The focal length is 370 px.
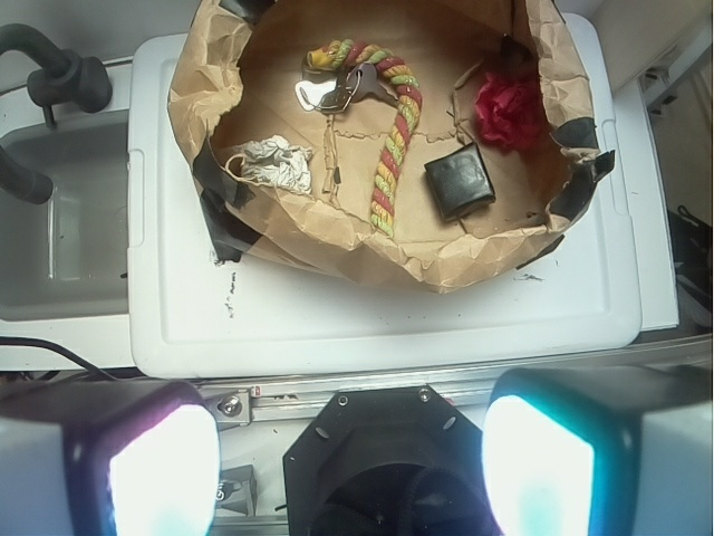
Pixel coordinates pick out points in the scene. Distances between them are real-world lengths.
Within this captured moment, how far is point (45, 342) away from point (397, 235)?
0.306 metres

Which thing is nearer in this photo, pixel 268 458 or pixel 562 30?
pixel 562 30

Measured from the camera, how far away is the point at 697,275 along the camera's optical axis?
10.92 inches

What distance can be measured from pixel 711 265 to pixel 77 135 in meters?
0.563

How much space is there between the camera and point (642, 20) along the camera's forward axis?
232 millimetres

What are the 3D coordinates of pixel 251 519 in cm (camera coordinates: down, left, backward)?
(18.7, 6.7, -26.9)

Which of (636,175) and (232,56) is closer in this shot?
(232,56)

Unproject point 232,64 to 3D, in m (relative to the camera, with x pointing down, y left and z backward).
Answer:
(-0.120, 0.061, -0.205)

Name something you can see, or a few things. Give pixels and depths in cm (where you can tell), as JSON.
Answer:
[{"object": "black box", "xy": [460, 180], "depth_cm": 26.3}, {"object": "black hexagonal plate", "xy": [385, 462]}, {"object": "white lid", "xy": [368, 318], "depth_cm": 28.2}, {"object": "flower", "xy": [510, 109], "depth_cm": 25.1}]

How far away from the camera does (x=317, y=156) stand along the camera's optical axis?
29.3 centimetres

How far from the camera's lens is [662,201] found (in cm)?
28.3

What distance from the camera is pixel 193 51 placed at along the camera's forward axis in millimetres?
196

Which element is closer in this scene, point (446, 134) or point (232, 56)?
point (232, 56)

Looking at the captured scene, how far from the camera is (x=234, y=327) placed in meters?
0.284

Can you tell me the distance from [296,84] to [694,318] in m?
0.383

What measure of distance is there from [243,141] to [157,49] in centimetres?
12.2

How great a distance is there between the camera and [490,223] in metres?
0.283

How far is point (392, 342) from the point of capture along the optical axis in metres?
0.280
